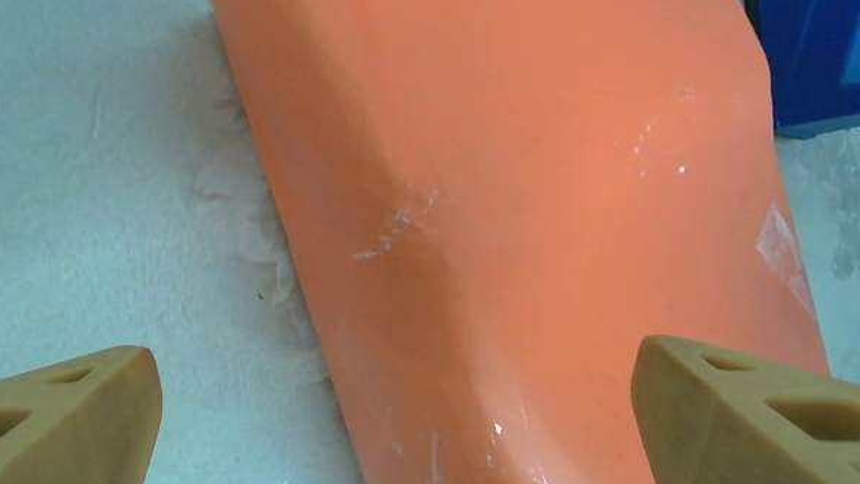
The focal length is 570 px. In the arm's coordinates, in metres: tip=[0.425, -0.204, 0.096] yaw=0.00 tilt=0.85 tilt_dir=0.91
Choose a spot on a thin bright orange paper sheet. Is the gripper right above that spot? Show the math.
Thin bright orange paper sheet: at (506, 94)
Spot straight below the gripper: (231, 321)
Gap right in the picture ≈ 0.033 m
Gap up in the picture ≈ 0.053 m
Picture right, in the arm's axes = (cos(yaw), sin(yaw)) = (cos(0.00), sin(0.00)) = (1.000, 0.000)
Picture up, in the arm's axes = (-sin(yaw), cos(yaw)) = (0.000, 1.000)
Move = gap right * picture right + gap up * picture up = 0.033 * (1.000, 0.000) + 0.053 * (0.000, 1.000) = (0.033, 0.053) m
New position = tip + move = (0.425, -0.204) + (0.033, 0.053) = (0.458, -0.151) m
Length of the move = sqrt(0.033^2 + 0.053^2) = 0.062 m
Lined up (within 0.02 m)? 0.062 >= 0.02, so no
